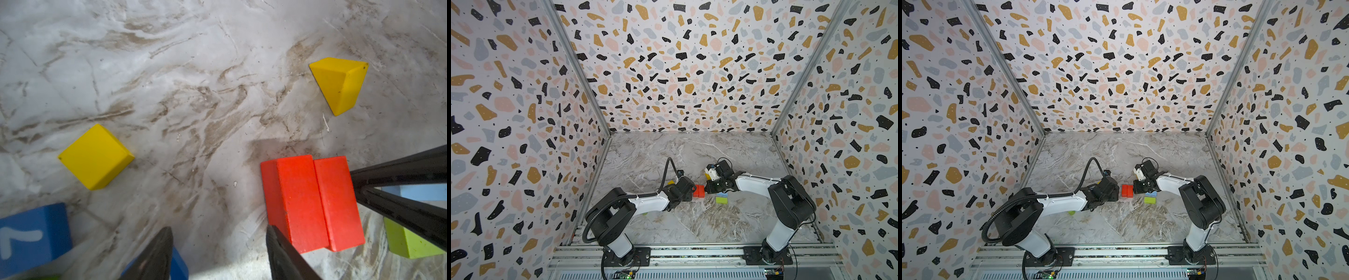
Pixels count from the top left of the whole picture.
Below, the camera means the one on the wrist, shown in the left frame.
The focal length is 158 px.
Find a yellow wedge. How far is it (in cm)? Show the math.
Pixel: (339, 84)
Edge pixels: (334, 58), (356, 99)
Size in the image = √((356 − 334)² + (99 − 58)²) = 47 px
Physical size ≈ 4.5 cm
Distance = focal length × physical size ÷ size in the image = 158 × 4.5 ÷ 47 = 15.1 cm
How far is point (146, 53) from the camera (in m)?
0.137
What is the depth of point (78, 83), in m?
0.122
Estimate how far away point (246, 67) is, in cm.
15.3
